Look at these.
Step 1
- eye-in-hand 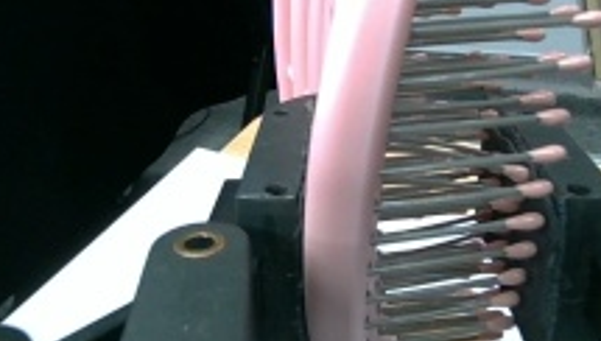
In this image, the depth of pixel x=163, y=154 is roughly 1.76 m.
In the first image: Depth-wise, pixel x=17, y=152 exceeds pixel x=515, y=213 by 1.29 m.
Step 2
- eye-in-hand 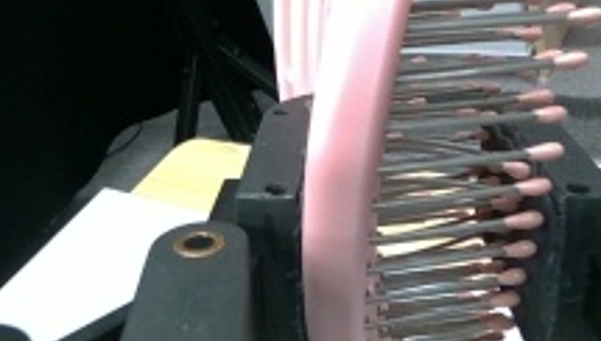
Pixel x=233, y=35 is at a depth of 1.58 m.
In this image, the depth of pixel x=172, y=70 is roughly 1.70 m.
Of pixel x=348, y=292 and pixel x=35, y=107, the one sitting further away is pixel x=35, y=107.
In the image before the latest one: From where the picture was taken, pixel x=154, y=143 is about 1.70 m away.
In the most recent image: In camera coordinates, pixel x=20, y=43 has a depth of 1.38 m.
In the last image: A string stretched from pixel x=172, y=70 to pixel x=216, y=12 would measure 0.26 m.
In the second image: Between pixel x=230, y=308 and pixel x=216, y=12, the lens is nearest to pixel x=230, y=308.
